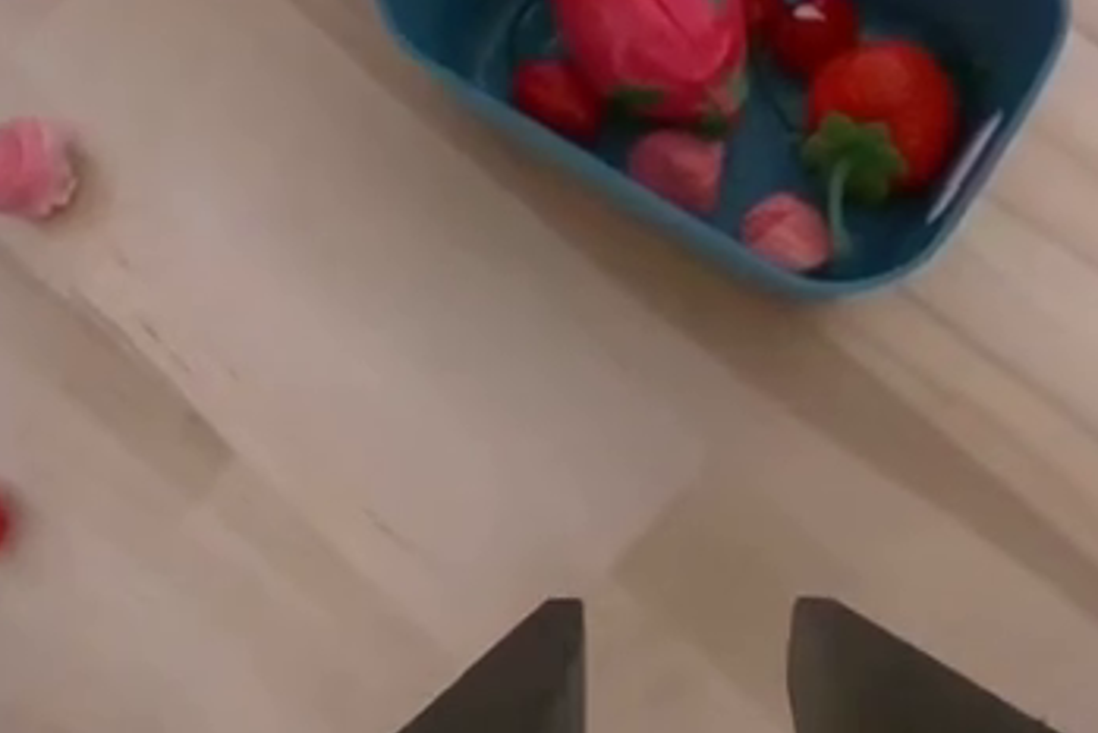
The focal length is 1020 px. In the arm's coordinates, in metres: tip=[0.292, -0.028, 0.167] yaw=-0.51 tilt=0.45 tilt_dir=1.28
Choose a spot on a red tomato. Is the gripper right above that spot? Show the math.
Red tomato: at (555, 99)
Spot straight below the gripper: (711, 574)
Error right in the image ≈ -0.042 m
Error up in the image ≈ 0.133 m
Image right, in the arm's axes = (cos(yaw), sin(yaw)) = (cos(-0.51), sin(-0.51)) = (0.873, -0.488)
Image up, in the arm's axes = (-sin(yaw), cos(yaw)) = (0.488, 0.873)
Move = error right · image right + error up · image up = -0.042 · (0.873, -0.488) + 0.133 · (0.488, 0.873) = (0.028, 0.137) m
Target = tip + move = (0.292, -0.028) + (0.028, 0.137) = (0.320, 0.109) m
Distance to move = √(0.028² + 0.137²) = 0.140 m
Lined up (within 0.02 m)? 0.140 ≥ 0.02, so no
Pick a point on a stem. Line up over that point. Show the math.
Stem: at (841, 171)
Spot straight below the gripper: (711, 574)
Error right in the image ≈ 0.036 m
Error up in the image ≈ 0.108 m
Image right, in the arm's axes = (cos(yaw), sin(yaw)) = (cos(-0.51), sin(-0.51)) = (0.873, -0.488)
Image up, in the arm's axes = (-sin(yaw), cos(yaw)) = (0.488, 0.873)
Move = error right · image right + error up · image up = 0.036 · (0.873, -0.488) + 0.108 · (0.488, 0.873) = (0.084, 0.077) m
Target = tip + move = (0.292, -0.028) + (0.084, 0.077) = (0.376, 0.049) m
Distance to move = √(0.084² + 0.077²) = 0.114 m
Lined up to begin with (within 0.02 m)? 0.114 ≥ 0.02, so no
